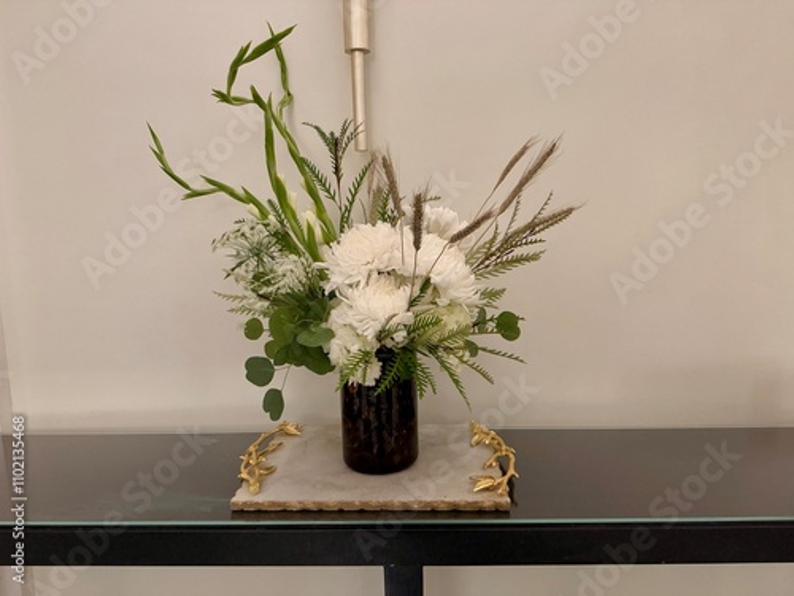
How long is the marble tray @ (x=364, y=491) physically? Round it. Reply in plain English. 0.4m end to end.
Not the length, the width: how wide is the dark ceramic vase @ (x=380, y=428)? Round it. Reply in plain English. Around 0.1m across.
Estimate how far from the lens the dark ceramic vase @ (x=380, y=428) is. Round it. Reply in plain English. It's about 1.4m away.
